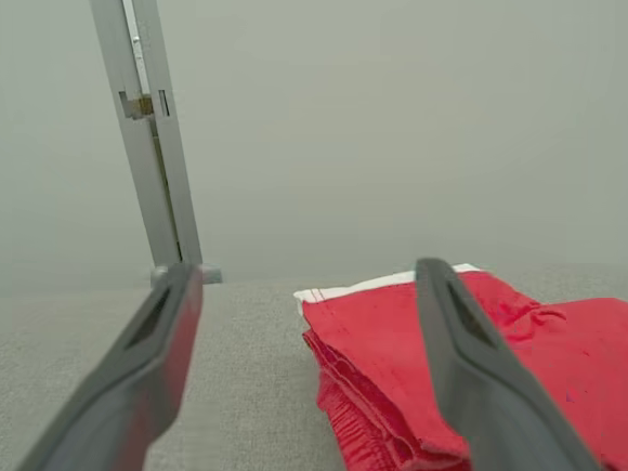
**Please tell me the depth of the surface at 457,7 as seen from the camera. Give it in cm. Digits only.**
64.5

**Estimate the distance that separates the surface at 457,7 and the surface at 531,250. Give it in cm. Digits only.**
35.6

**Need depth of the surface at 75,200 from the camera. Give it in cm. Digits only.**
76.5

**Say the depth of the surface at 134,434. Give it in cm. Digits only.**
7.6

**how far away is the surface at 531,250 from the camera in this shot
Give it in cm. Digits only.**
78.4

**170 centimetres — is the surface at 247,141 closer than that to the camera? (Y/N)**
Y

